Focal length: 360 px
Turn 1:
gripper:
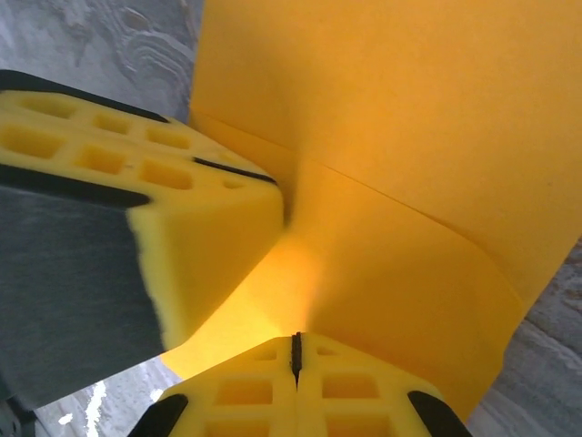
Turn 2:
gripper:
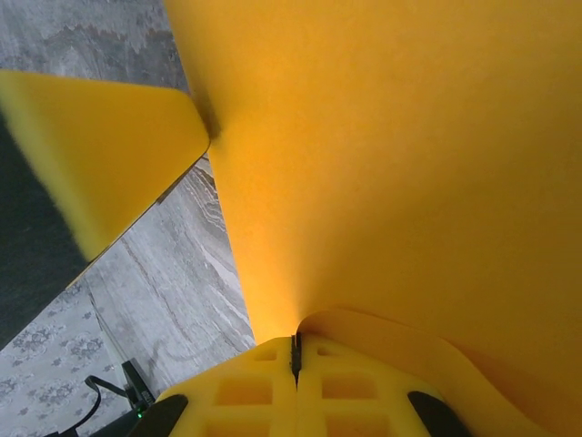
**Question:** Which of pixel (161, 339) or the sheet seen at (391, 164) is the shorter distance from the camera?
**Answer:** The sheet seen at (391, 164)

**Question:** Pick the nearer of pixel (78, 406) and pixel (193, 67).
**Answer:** Pixel (193, 67)

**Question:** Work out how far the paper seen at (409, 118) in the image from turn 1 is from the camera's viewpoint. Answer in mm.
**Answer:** 72 mm

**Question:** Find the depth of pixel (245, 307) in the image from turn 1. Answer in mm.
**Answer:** 110 mm

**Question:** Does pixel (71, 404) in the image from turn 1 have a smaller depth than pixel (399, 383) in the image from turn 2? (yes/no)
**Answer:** No

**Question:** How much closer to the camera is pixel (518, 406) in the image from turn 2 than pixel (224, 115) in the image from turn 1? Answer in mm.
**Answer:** 47 mm

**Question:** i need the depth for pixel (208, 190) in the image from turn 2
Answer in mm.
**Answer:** 113 mm

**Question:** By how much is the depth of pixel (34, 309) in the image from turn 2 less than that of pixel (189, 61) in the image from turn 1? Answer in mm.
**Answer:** 39 mm

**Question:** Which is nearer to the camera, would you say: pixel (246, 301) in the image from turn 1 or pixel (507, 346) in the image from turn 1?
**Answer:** Pixel (507, 346) in the image from turn 1

